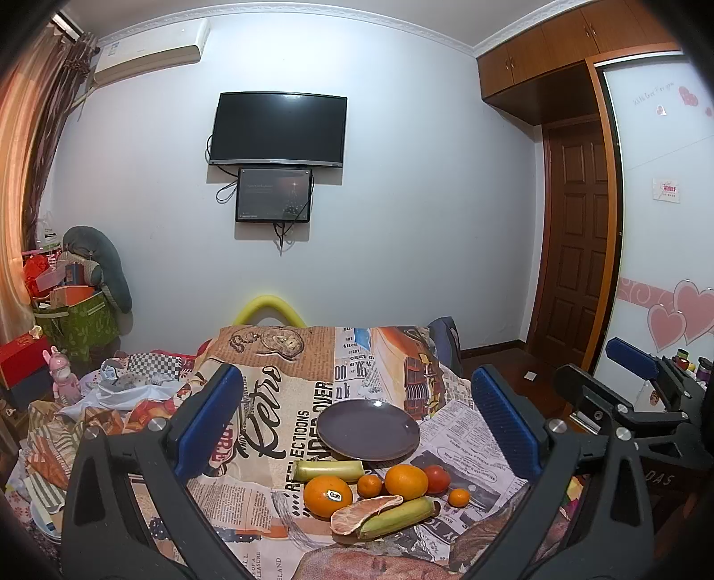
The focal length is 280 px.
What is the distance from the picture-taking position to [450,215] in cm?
170.5

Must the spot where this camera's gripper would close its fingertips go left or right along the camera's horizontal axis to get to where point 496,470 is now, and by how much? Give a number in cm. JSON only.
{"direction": "right", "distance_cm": 23.8}

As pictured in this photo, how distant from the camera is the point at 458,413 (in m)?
0.524

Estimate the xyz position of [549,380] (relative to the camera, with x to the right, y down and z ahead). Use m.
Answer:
(1.438, 0.698, 1.614)

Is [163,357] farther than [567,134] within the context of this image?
No

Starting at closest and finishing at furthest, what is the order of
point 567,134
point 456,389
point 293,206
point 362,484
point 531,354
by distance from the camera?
point 362,484, point 456,389, point 293,206, point 567,134, point 531,354

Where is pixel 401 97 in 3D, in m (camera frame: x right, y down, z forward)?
(0.280, -1.220, 1.435)

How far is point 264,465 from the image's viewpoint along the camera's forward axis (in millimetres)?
359

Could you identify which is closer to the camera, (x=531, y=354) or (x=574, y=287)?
(x=574, y=287)

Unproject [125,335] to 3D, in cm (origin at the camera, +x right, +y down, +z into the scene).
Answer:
(-146.9, 30.1, 124.7)

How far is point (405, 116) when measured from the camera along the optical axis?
1477mm

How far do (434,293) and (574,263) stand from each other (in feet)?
3.873

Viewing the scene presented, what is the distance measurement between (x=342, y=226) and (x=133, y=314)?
1.398 m

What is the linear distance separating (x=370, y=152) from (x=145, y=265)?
147.2 centimetres

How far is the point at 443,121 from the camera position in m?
1.550

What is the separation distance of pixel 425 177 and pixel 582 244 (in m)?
1.307

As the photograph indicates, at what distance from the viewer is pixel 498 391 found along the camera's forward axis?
0.298ft

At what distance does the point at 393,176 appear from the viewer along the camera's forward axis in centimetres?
154.4

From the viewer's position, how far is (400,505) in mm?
278

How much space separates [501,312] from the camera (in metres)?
2.043

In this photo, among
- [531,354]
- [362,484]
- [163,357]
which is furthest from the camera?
[531,354]

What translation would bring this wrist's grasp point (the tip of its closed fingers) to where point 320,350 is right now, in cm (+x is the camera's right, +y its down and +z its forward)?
(-10.9, 14.5, 64.3)

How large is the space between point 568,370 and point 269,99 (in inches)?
63.71

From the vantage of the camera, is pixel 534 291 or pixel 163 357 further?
pixel 534 291

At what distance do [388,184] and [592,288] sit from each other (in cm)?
165.0

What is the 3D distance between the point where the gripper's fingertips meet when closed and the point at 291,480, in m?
0.353

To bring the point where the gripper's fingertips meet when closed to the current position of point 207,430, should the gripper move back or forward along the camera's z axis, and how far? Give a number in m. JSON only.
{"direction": "back", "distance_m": 0.054}
